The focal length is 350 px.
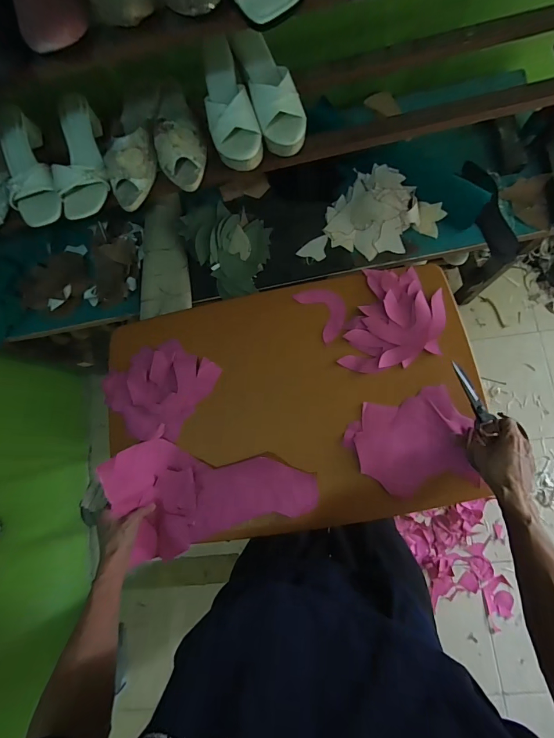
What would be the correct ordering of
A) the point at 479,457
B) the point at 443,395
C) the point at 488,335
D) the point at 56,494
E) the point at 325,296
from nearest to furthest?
the point at 479,457 → the point at 443,395 → the point at 325,296 → the point at 56,494 → the point at 488,335

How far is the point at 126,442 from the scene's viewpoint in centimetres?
70.9

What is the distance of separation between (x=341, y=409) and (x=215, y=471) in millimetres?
268

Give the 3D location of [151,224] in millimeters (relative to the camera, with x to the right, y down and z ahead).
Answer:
(-301, -345, 841)

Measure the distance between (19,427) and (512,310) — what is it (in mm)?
1741

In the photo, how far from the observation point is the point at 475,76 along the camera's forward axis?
91.3 cm

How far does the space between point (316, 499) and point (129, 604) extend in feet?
3.525

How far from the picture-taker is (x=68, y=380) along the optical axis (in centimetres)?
121.2

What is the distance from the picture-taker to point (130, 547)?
0.563 m

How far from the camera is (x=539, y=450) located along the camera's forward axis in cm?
123.9

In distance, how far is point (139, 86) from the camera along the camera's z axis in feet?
2.155

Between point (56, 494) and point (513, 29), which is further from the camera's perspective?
point (56, 494)

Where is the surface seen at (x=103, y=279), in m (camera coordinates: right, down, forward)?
(-0.426, -0.218, 0.860)

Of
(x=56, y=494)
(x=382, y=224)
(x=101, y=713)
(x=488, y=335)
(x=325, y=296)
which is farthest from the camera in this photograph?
(x=488, y=335)

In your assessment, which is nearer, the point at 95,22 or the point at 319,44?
the point at 95,22

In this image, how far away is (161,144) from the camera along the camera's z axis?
1.952 feet

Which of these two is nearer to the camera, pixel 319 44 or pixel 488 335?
pixel 319 44

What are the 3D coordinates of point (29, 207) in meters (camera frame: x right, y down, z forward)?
(-0.451, -0.293, 0.640)

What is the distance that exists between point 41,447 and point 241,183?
100.6 cm

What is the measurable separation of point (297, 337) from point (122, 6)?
514 millimetres

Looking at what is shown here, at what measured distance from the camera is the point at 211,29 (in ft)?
1.462

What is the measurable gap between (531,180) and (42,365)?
4.719ft

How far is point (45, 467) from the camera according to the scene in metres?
1.139
